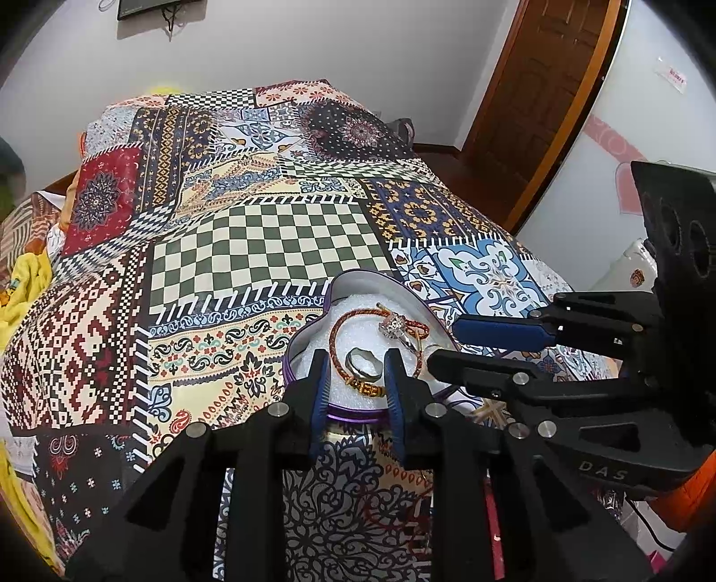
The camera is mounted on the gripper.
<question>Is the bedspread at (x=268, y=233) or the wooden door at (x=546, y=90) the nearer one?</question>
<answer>The bedspread</answer>
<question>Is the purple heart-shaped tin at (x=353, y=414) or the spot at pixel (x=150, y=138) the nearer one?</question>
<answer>The purple heart-shaped tin at (x=353, y=414)</answer>
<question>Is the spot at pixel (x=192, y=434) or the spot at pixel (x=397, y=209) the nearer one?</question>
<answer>The spot at pixel (x=192, y=434)</answer>
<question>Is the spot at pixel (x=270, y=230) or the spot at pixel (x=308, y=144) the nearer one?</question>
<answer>The spot at pixel (x=270, y=230)</answer>
